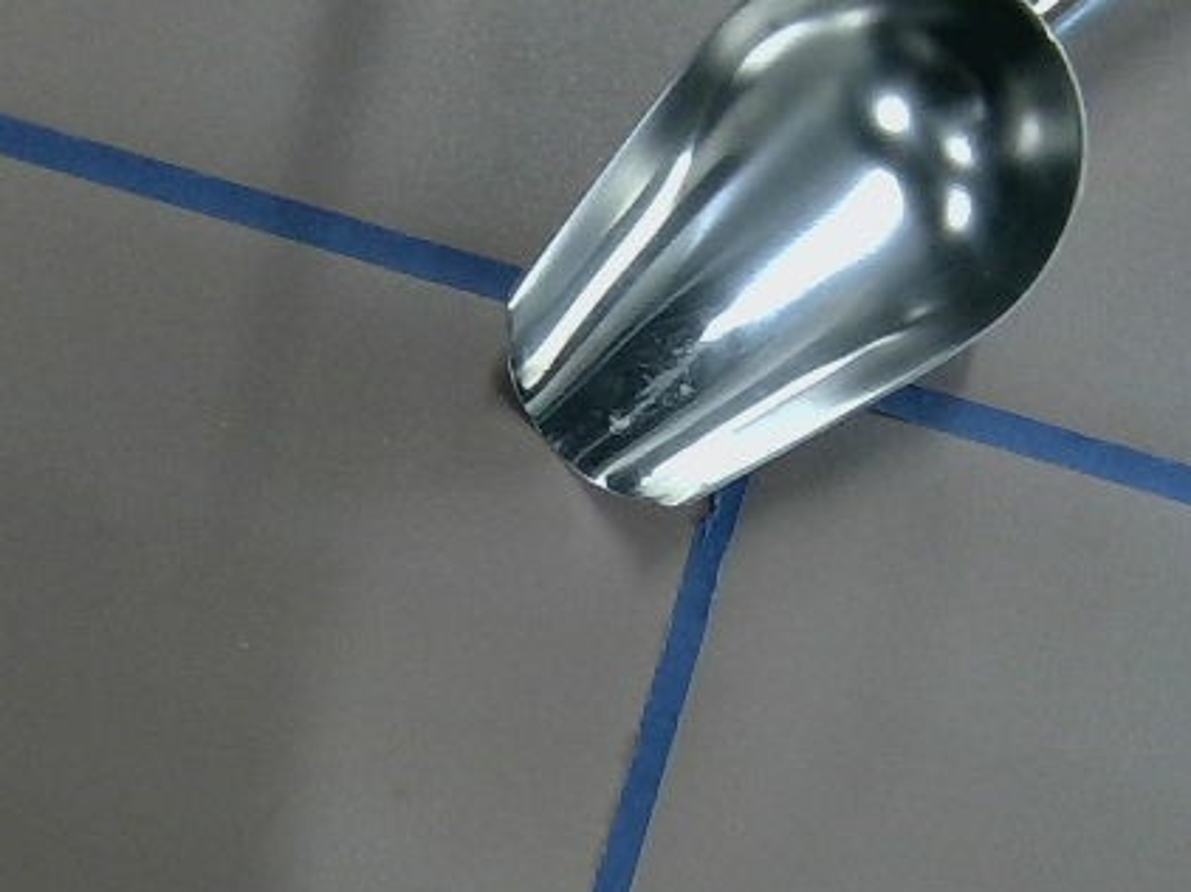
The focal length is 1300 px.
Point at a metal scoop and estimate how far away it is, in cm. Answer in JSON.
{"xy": [848, 187], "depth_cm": 32.0}
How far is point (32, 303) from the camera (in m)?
0.337
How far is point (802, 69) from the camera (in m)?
0.316
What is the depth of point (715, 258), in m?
0.325
